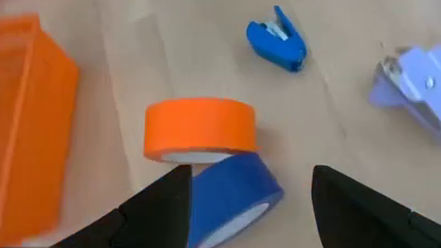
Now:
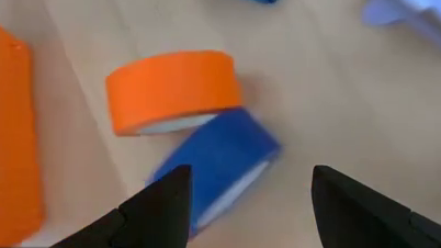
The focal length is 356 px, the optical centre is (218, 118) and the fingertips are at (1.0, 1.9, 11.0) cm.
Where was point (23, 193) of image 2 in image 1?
[46, 196]
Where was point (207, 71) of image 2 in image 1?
[233, 118]
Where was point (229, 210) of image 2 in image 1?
[228, 242]
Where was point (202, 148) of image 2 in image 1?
[214, 181]
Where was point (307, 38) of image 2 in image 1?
[320, 106]
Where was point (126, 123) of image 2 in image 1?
[155, 149]
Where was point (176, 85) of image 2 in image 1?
[205, 124]
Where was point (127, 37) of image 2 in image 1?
[167, 76]
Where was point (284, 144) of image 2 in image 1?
[286, 190]
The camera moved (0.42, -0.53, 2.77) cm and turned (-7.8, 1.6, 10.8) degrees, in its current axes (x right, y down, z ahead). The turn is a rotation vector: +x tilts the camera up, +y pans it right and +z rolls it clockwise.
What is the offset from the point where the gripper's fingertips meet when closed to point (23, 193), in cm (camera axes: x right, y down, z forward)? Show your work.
In image 1: (46, 196)
Lens distortion: small
Without the rotation = (46, 196) rotated by (7.8, -1.6, -10.8) degrees = (51, 178)
Shift in x = 51 - 23 = 28 px
Pixels from centre = 51 - 218 = -167 px
Depth = (focal length · move right - pixels from centre · move ahead) / shift = (356 · 0.42 - (-167) · 2.77) / 28 = (149.52 - (-462.59)) / 28 = 612.11 / 28 = 21.9 cm
Right of the camera = (x - centre x) · depth / focal length = (23 - 218) · 21.9 / 356 = -12.0 cm
Down from the camera = (y - centre y) · depth / focal length = (193 - 118) · 21.9 / 356 = 4.6 cm
Offset = (right, down, depth) - fingertips = (-12.0, 4.6, 21.9) - (1.0, 1.9, 11.0) = (-13.0, 2.7, 10.9) cm
Is that point where the fingertips would close? no
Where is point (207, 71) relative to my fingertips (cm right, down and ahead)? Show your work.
In image 1: (233, 118)
Lens distortion: small, but there's too little parallax to triangulate reliably
Depth by eye ≈ 14.1 cm
Right of the camera = (x - centre x) · depth / focal length = (207 - 218) · 14.1 / 356 = -0.4 cm
Down from the camera = (y - centre y) · depth / focal length = (71 - 118) · 14.1 / 356 = -1.9 cm
Offset = (right, down, depth) - fingertips = (-0.4, -1.9, 14.1) - (1.0, 1.9, 11.0) = (-1.4, -3.8, 3.1) cm
Is that point where the fingertips would close? no
